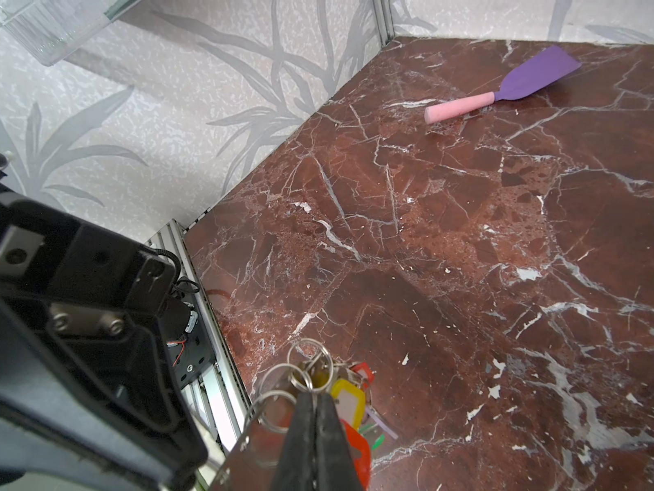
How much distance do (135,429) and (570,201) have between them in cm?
43.6

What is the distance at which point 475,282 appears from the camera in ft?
1.077

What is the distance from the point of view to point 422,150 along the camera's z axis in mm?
471

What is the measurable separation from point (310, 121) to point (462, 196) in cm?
41.3

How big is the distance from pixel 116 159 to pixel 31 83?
15.9 cm

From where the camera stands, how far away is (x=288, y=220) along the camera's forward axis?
51.1 centimetres

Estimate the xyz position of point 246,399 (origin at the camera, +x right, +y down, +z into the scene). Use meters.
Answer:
(-0.108, 0.191, 0.361)

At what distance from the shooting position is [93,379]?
82 millimetres

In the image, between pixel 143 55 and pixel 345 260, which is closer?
pixel 345 260

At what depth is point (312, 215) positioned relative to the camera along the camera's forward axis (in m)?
0.492

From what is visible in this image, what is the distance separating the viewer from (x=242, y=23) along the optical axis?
577mm

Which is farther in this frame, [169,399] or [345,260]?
[345,260]

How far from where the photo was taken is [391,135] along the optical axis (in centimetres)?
52.2

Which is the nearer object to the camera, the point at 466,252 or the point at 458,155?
the point at 466,252

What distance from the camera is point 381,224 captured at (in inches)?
16.66

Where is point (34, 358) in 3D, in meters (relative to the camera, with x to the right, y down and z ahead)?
(-0.086, 0.031, 0.076)

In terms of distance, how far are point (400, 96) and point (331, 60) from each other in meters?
0.265
